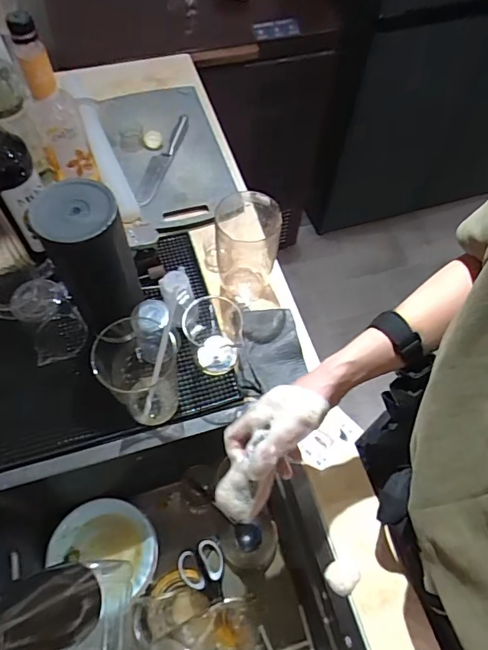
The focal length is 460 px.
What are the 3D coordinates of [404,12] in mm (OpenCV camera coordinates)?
(364, -710, 1050)

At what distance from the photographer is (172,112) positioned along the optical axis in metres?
0.821

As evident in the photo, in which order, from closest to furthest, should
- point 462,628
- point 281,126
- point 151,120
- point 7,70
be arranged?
point 462,628 < point 7,70 < point 151,120 < point 281,126

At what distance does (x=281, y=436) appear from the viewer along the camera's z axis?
0.444m

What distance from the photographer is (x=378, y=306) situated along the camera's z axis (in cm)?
149.1

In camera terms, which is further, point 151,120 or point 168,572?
point 151,120

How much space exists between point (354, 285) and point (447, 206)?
469 mm

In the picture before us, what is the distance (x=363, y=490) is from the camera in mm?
556

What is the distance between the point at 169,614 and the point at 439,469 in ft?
1.475

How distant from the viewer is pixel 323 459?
0.576 meters

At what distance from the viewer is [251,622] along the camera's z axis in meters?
0.629

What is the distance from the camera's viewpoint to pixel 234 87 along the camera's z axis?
104.1 centimetres

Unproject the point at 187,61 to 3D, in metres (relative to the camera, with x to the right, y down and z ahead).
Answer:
(-0.112, -0.517, 0.909)

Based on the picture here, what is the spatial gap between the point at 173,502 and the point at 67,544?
0.157m

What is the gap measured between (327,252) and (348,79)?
563mm

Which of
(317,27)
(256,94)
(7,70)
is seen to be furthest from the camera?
(256,94)

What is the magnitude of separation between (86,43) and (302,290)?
91.6cm

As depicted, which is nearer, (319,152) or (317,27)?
(317,27)

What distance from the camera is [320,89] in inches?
45.79

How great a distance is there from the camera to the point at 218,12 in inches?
37.21

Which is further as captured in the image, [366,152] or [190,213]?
[366,152]

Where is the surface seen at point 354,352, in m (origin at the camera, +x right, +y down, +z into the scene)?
(0.111, 0.027, 0.464)

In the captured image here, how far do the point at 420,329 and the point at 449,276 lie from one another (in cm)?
6.1
